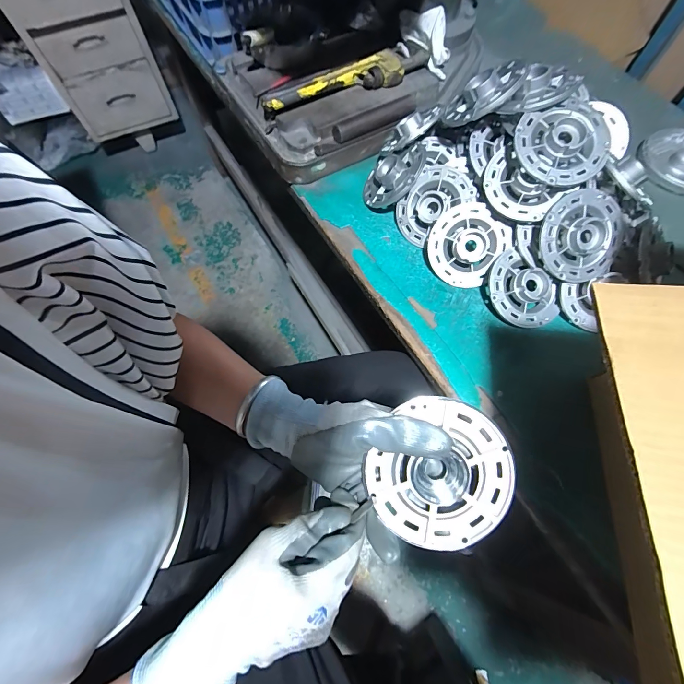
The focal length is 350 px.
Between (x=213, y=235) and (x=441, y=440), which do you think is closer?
(x=441, y=440)

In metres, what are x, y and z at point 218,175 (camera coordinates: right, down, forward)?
(-0.557, -0.750, 1.557)

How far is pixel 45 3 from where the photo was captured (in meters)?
1.054

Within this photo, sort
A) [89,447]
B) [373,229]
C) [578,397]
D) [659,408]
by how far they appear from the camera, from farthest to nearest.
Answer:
[373,229] → [578,397] → [89,447] → [659,408]

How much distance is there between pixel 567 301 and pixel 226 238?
1.280m

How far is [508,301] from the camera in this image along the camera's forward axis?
457mm

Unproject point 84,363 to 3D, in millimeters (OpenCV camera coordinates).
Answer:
(-169, 14, 226)

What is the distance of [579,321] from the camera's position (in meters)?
0.461

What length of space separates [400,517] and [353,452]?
6.9 cm

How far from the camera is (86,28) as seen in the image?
1.143 meters

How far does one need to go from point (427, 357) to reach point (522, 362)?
4.81 inches

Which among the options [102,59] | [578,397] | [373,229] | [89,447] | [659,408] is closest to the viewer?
[659,408]

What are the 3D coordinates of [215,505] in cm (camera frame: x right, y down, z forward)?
(-14.9, 19.3, 40.8)

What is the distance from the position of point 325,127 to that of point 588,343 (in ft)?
1.616

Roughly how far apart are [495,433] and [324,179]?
0.486 meters

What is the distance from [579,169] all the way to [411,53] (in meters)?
0.374

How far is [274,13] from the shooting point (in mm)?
637

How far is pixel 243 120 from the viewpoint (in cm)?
61.0

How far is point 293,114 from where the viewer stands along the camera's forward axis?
1.800 feet

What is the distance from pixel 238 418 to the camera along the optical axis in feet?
0.963

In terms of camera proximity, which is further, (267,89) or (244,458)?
(267,89)

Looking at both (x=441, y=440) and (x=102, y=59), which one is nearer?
(x=441, y=440)

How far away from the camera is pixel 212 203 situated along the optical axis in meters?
1.509
